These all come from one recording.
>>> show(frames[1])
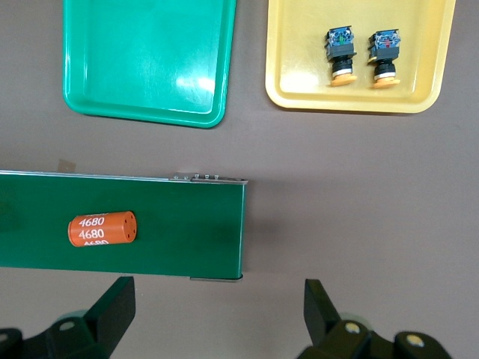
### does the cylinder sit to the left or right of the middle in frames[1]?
left

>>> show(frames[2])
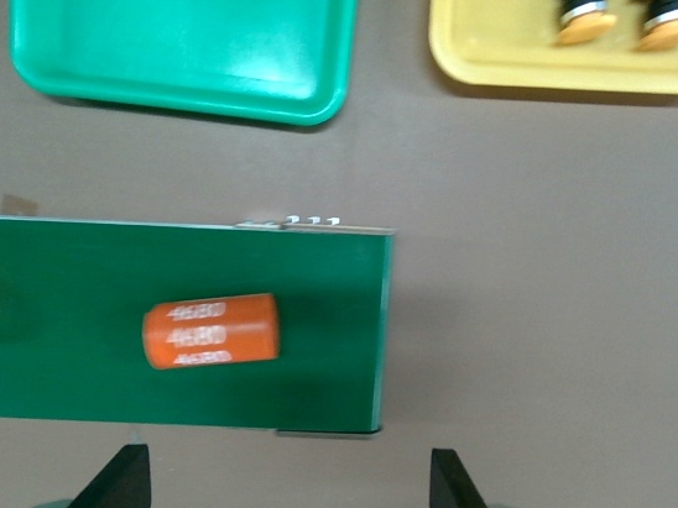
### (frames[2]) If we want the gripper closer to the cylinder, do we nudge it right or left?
left

